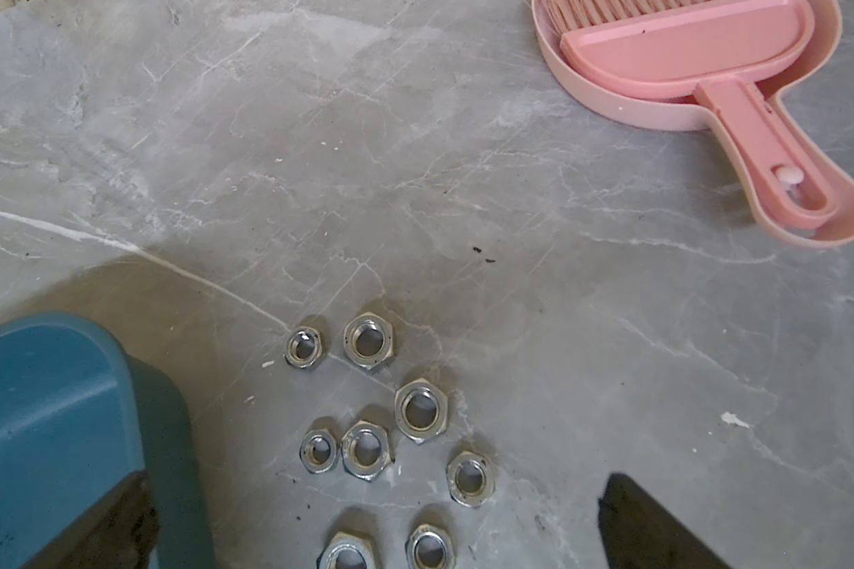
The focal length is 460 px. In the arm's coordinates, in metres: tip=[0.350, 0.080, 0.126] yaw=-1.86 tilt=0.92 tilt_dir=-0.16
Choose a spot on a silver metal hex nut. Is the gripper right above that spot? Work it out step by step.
Silver metal hex nut: pixel (430, 552)
Spot straight below the gripper: (415, 483)
Offset right in the image ≈ 0.005 m
Offset up in the image ≈ -0.024 m
Image right, in the arm's axes = (cos(yaw), sin(yaw)) = (cos(-1.86), sin(-1.86)) = (-0.285, -0.958)
Image up, in the arm's axes = (-sin(yaw), cos(yaw)) = (0.958, -0.285)
Move = offset right × image right + offset up × image up = 0.005 × (-0.285, -0.958) + (-0.024) × (0.958, -0.285) = (-0.024, 0.002) m
Goal = tip + move = (0.350, 0.080) + (-0.024, 0.002) = (0.326, 0.082) m
Length of the move = √((-0.024)² + 0.002²) = 0.024 m
Lined up (within 0.02 m)? 0.024 ≥ 0.02, so no
